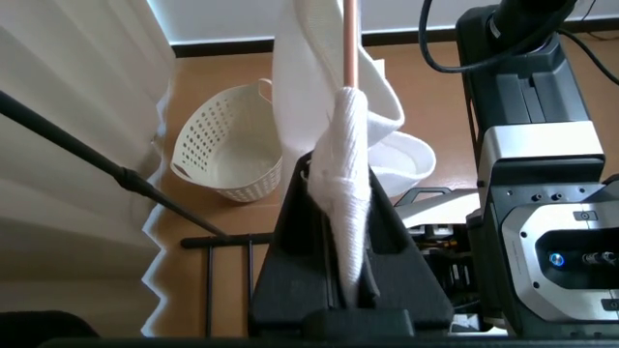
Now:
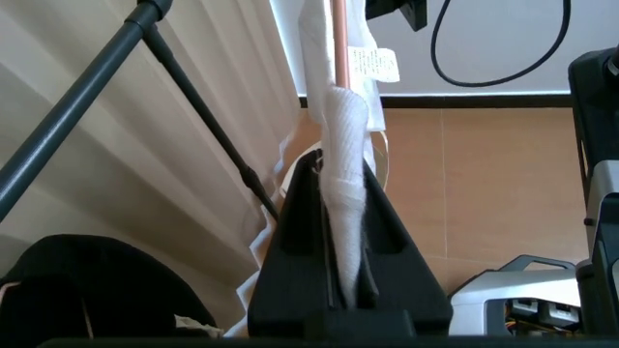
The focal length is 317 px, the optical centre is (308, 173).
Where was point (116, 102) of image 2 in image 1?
out of view
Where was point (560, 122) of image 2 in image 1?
[430, 56]
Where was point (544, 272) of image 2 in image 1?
[428, 200]
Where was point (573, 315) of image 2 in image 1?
[449, 230]
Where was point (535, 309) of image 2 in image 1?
[423, 231]
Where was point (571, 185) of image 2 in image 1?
[441, 115]
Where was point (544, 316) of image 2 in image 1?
[429, 235]
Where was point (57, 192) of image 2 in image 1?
out of view
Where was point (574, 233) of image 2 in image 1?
[445, 157]
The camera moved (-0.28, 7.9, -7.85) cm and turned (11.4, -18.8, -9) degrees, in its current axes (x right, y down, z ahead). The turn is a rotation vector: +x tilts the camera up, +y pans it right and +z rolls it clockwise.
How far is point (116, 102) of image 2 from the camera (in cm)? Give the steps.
Match in image 1: out of view, so can't triangulate
Depth by eye ≈ 66.2 cm
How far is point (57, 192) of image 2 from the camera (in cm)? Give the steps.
Match in image 1: out of view, so can't triangulate
Depth by eye ≈ 58.5 cm
